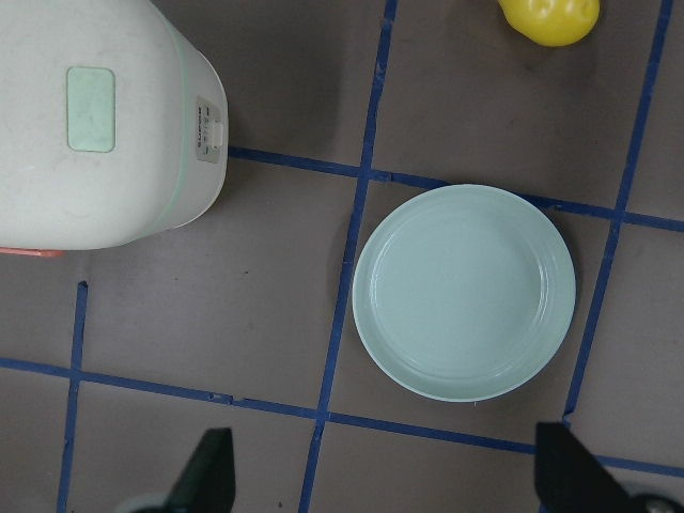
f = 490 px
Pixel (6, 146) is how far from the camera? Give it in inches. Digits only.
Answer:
10.7
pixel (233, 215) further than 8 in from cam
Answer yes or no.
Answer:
yes
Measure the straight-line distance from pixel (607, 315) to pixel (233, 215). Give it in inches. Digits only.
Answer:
14.6
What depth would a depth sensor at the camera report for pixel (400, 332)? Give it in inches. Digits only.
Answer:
18.5
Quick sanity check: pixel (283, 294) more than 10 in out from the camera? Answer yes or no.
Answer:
yes
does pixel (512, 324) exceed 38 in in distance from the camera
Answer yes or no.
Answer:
no
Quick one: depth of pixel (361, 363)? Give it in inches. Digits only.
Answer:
19.1
